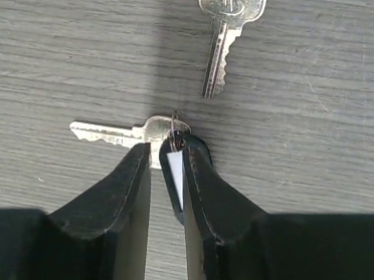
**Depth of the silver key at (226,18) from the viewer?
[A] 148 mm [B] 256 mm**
A

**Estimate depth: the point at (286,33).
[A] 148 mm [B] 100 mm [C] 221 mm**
A

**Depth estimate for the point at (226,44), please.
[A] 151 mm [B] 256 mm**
A

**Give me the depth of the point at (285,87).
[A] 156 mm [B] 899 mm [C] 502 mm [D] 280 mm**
A

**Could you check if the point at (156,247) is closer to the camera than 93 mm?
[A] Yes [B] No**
B

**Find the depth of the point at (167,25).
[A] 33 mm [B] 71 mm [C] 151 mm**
C

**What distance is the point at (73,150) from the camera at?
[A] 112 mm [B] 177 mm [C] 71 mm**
B

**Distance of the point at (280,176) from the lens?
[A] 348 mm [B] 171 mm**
B

